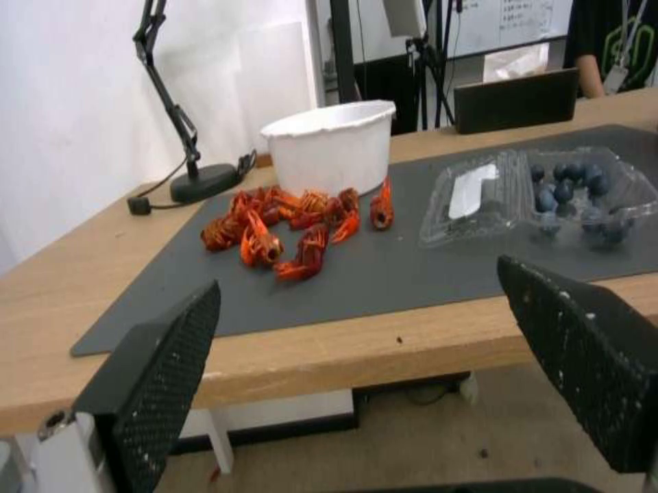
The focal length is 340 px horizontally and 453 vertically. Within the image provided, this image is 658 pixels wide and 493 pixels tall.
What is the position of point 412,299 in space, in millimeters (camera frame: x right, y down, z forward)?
(74, 31, 293)

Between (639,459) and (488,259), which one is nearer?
(639,459)

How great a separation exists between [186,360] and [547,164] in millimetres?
506

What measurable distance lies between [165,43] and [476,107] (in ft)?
2.37

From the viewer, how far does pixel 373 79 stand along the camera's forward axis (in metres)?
2.63

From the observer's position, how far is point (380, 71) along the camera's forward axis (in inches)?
102.04

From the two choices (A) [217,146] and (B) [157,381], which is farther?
(A) [217,146]

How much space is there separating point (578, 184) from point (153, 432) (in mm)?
495

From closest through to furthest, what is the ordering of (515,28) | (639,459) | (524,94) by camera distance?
(639,459)
(524,94)
(515,28)

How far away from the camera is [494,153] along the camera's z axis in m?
0.60

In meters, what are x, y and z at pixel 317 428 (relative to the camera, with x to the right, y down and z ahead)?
(-0.034, 0.459, 1.160)

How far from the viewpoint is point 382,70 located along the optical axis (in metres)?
2.58

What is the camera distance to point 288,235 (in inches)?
17.81

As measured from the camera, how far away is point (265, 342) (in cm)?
28.6

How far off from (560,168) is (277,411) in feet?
3.30

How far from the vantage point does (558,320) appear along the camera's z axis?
89 mm

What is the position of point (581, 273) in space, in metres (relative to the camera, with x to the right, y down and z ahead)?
(0.219, 0.014, 0.288)

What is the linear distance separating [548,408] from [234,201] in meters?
1.14

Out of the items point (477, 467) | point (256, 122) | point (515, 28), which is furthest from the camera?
point (515, 28)

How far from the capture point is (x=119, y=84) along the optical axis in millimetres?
820

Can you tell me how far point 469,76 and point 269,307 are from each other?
287.3 cm

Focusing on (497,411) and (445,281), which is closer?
(445,281)

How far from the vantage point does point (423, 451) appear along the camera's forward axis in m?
1.05
